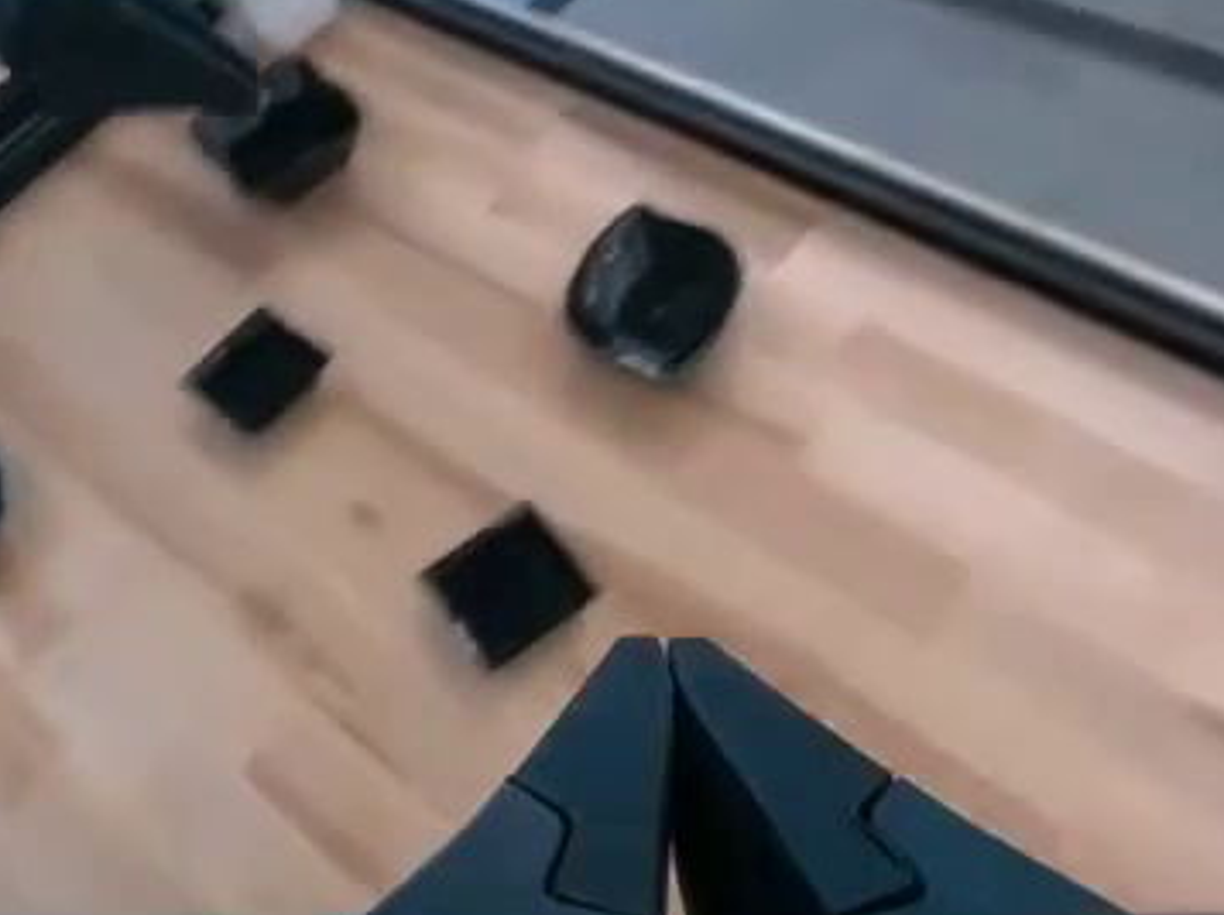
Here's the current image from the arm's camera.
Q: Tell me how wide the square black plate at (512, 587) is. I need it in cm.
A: 5.9
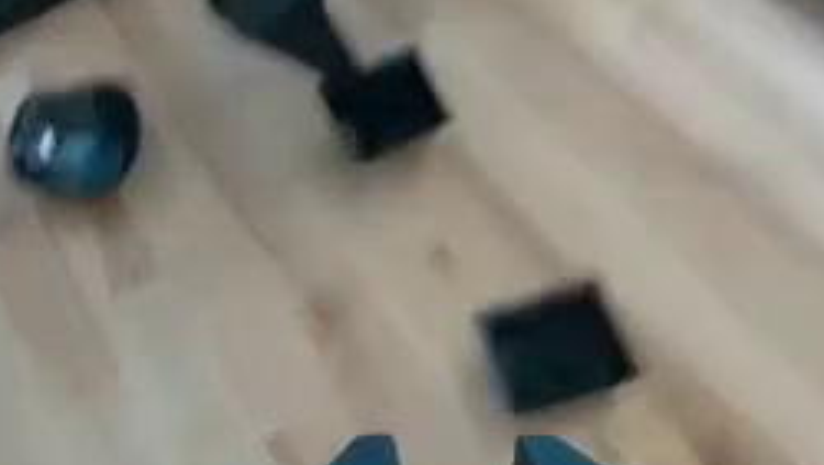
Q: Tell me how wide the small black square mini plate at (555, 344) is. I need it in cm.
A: 5.8
